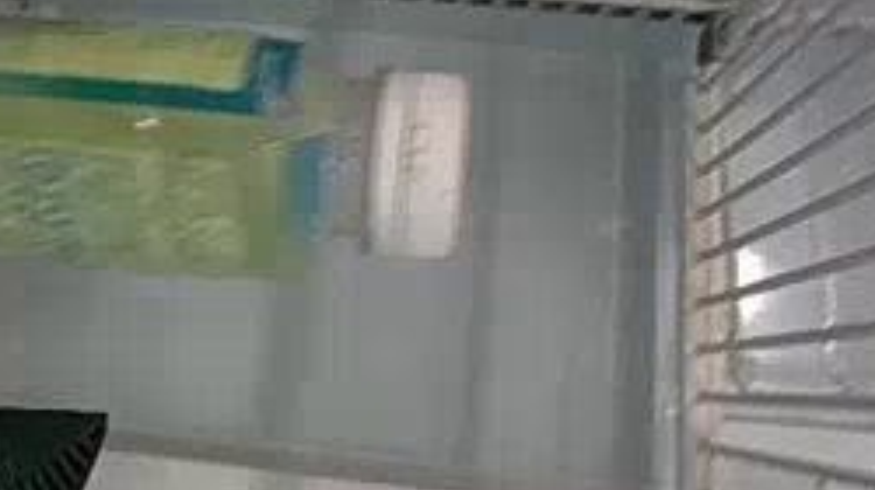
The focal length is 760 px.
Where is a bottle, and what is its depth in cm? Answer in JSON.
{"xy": [155, 148], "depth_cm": 14.4}
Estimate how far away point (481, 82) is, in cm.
32.9
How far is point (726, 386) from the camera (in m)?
0.254
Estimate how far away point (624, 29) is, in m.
0.310
